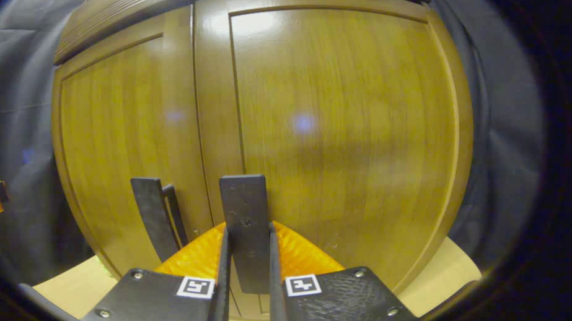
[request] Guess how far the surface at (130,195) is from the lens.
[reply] 0.157 m.
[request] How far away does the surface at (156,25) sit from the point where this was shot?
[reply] 0.116 m.
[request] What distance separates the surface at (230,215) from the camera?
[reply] 0.123 m.
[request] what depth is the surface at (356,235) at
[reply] 0.172 m.
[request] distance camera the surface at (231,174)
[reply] 0.148 m.
